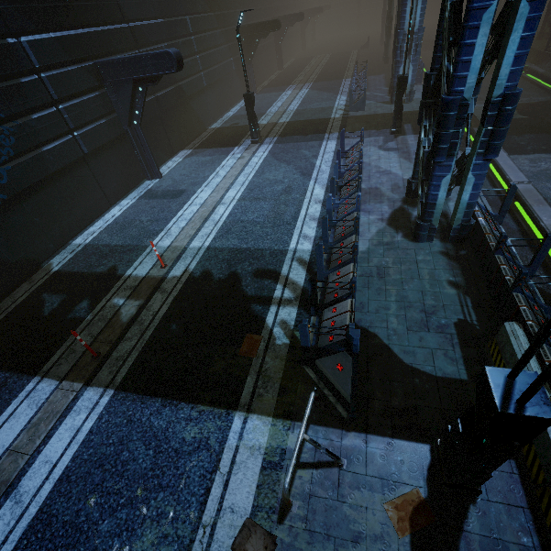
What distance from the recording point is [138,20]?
14780 millimetres

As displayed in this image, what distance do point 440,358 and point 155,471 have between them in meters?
5.65

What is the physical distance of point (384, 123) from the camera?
1656 centimetres

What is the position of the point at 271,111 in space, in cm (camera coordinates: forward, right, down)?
(2210, -25, -1224)

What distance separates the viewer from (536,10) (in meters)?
4.95

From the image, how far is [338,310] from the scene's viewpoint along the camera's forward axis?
629cm

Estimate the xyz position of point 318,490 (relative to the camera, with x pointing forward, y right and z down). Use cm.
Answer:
(445, 67, 332)

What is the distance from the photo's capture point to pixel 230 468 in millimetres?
4862

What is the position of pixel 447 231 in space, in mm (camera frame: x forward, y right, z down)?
(8243, 4893, -1243)

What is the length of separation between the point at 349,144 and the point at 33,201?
535 inches

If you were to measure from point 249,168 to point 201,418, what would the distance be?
39.2 feet

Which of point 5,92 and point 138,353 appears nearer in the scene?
point 138,353

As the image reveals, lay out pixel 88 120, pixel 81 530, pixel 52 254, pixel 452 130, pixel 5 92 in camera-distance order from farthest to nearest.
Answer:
pixel 88 120
pixel 52 254
pixel 5 92
pixel 452 130
pixel 81 530

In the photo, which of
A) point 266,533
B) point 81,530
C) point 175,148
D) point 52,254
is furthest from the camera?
point 175,148

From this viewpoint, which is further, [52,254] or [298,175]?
[298,175]

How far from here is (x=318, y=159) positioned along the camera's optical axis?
14023mm

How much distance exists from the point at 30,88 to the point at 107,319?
8253 millimetres

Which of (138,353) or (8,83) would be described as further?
(8,83)

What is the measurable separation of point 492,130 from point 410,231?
326cm

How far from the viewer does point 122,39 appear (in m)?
13.3

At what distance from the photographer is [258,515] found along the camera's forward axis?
434cm

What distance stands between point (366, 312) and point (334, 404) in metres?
2.39

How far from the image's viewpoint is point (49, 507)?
4854mm
